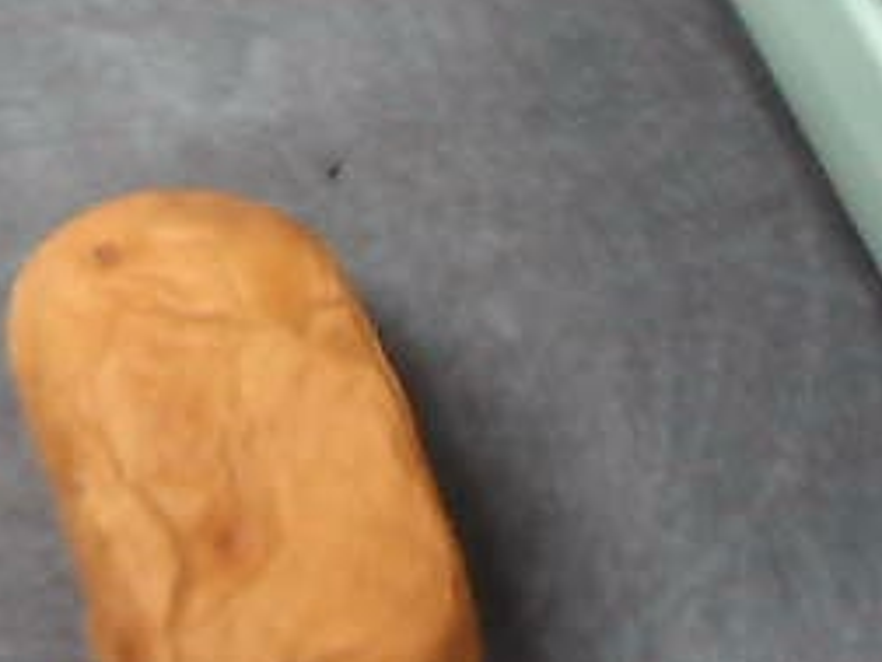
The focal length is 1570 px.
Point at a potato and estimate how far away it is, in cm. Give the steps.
Position in the image: (281, 628)
Edges: (77, 563), (425, 458)
Span in pixels = sqrt((425 - 77)^2 + (563 - 458)^2) = 363 px
Actual span: about 4.5 cm
Depth = focal length * actual span / span in pixels = 1570 * 4.5 / 363 = 19.5 cm
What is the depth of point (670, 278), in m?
0.257
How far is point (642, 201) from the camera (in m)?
0.264
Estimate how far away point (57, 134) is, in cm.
26.6
